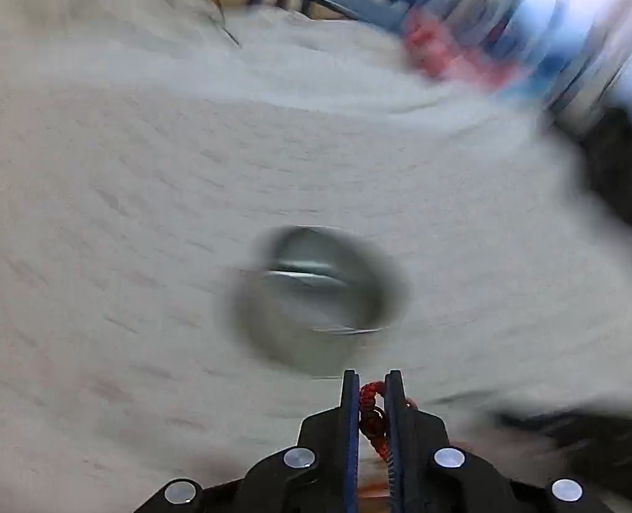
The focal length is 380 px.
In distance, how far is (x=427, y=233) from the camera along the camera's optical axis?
0.40 meters

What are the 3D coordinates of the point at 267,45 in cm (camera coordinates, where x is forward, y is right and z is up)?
(61.3, -9.5, 37.8)

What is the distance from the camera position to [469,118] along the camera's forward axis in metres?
0.75

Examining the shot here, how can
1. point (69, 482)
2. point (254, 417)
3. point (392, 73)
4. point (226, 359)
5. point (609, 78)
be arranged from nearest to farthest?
point (69, 482) → point (254, 417) → point (226, 359) → point (392, 73) → point (609, 78)

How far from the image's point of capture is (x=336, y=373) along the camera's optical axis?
23.9cm

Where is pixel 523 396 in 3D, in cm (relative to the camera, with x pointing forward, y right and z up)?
(27.6, 17.3, -11.8)

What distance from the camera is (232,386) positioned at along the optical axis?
0.691ft

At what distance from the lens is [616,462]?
0.12 meters

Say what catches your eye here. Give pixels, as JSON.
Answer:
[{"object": "red cord", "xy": [371, 415]}]

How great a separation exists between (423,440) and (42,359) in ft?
0.69

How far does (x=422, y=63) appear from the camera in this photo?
0.91m

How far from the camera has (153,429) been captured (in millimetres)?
177

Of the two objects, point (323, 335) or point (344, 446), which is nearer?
point (344, 446)

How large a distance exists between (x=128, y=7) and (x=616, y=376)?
3.219 ft

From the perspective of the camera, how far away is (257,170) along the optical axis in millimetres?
393

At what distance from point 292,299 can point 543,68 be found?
4.512 ft

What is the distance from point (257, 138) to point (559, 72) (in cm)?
130.5

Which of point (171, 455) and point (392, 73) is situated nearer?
point (171, 455)
